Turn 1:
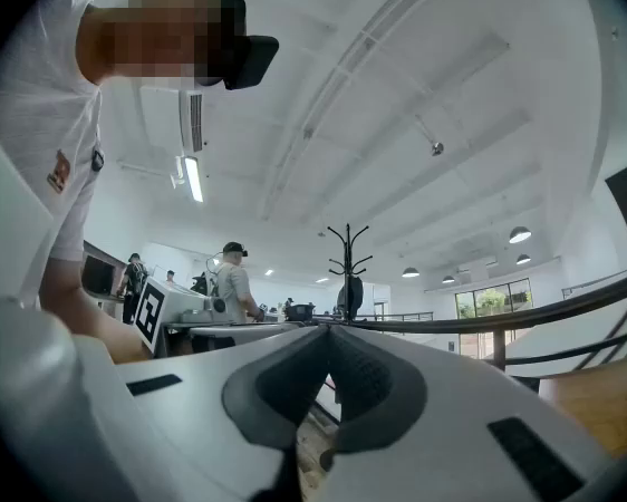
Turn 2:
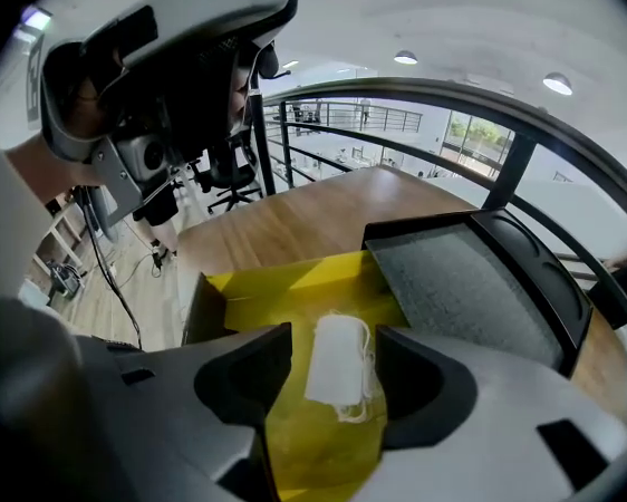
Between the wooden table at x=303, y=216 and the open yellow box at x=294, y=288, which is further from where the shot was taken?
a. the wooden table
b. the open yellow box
a. the wooden table
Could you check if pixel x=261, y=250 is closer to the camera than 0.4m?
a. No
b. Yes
b. Yes
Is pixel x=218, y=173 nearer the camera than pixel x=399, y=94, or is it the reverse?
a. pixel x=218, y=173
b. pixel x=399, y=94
b. pixel x=399, y=94
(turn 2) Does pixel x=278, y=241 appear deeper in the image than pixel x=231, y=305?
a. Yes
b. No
a. Yes
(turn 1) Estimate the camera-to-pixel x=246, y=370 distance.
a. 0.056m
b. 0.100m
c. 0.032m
a. 0.056m
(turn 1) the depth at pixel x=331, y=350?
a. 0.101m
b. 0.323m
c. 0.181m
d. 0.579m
a. 0.101m
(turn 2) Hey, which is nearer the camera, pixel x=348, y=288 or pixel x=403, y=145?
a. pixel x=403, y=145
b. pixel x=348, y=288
b. pixel x=348, y=288
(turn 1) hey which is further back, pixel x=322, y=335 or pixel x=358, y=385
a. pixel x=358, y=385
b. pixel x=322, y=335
b. pixel x=322, y=335
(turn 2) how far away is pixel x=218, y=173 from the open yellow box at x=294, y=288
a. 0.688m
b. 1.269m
b. 1.269m
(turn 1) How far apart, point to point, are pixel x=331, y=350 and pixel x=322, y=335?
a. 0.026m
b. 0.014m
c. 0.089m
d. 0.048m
b. 0.014m
